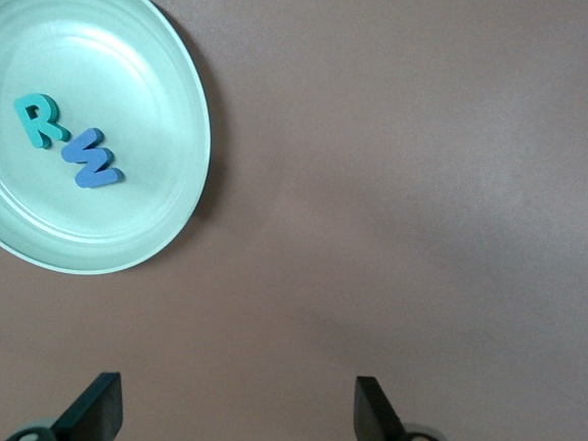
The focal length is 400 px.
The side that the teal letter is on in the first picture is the left.
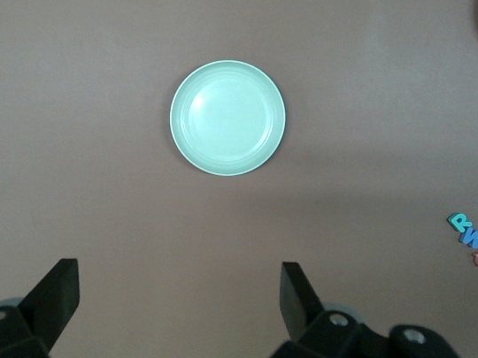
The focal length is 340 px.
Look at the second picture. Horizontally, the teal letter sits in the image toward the right.
